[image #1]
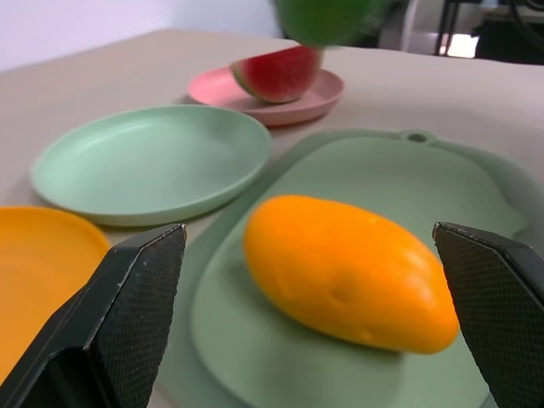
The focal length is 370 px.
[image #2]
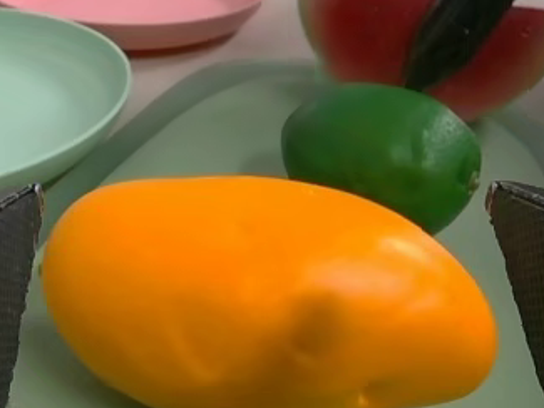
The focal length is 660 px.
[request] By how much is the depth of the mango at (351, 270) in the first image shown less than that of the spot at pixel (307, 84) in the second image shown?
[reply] 20.5 cm.
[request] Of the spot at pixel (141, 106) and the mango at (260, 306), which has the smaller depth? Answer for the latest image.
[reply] The mango at (260, 306).
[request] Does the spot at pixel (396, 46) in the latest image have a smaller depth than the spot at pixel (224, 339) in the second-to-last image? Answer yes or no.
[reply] No.
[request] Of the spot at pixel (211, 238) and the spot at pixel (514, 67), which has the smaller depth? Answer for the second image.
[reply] The spot at pixel (211, 238).
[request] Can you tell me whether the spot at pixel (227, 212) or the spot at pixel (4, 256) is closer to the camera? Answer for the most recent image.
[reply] The spot at pixel (4, 256).
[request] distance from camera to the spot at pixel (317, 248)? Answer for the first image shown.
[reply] 15.4 cm.
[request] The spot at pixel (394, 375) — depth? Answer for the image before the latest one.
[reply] 15.9 cm.
